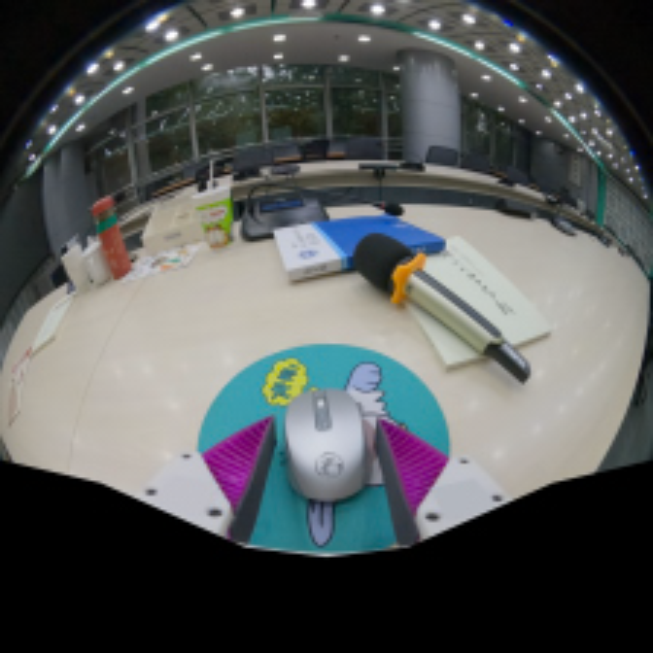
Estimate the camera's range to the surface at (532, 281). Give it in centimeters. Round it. 39 cm
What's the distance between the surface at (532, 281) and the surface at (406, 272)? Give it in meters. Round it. 0.34 m
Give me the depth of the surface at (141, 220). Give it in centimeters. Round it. 133 cm
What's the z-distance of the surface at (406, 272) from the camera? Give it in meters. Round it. 0.29 m
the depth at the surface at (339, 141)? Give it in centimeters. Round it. 405 cm
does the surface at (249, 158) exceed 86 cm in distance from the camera Yes
